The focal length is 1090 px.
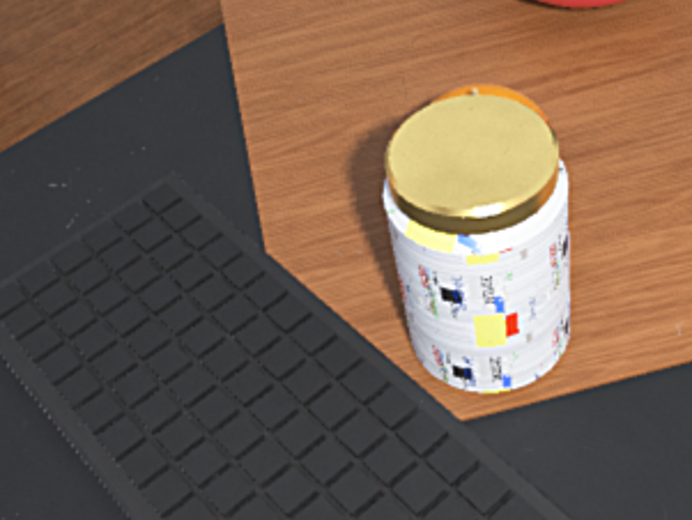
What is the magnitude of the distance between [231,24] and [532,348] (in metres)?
0.346

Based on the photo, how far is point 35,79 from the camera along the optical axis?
1916 mm

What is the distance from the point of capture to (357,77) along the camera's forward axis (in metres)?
0.652

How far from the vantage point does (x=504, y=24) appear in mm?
664

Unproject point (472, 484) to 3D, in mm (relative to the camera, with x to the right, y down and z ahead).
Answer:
(52, 92, 446)

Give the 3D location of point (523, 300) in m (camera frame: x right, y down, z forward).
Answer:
(0.072, 0.016, 0.440)

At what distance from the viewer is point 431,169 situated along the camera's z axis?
0.420 m

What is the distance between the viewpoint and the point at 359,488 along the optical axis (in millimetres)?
453

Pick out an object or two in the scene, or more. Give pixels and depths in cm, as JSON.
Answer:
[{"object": "jar", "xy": [481, 240], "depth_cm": 41.3}]

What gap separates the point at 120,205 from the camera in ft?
1.947

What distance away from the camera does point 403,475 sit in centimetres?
45.8

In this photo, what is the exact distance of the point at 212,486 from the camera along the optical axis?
466 mm

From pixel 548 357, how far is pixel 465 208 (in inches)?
4.26
